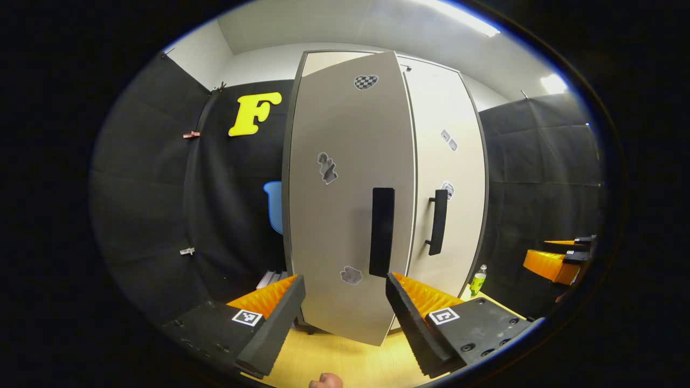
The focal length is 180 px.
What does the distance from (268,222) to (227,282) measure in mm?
553

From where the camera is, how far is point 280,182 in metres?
0.84

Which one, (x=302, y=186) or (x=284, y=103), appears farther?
(x=284, y=103)

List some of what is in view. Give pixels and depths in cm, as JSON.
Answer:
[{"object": "green bottle", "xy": [477, 280], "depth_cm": 50.2}]

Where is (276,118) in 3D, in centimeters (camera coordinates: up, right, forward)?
(49.0, -38.3, 81.3)

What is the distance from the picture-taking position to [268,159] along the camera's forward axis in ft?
2.69

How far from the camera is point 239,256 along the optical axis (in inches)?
31.00

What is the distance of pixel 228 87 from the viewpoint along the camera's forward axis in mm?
715

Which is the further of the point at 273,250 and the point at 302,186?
the point at 273,250

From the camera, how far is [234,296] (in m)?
0.74

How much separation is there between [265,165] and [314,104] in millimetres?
598

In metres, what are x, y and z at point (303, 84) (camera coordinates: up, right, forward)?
(0.333, -0.109, 0.356)

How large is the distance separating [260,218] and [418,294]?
0.88m

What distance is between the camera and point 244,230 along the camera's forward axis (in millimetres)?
801

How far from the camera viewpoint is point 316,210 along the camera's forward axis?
336mm

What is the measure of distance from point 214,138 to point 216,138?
0.02 metres

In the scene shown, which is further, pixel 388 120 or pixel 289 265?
pixel 289 265

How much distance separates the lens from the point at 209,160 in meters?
0.72
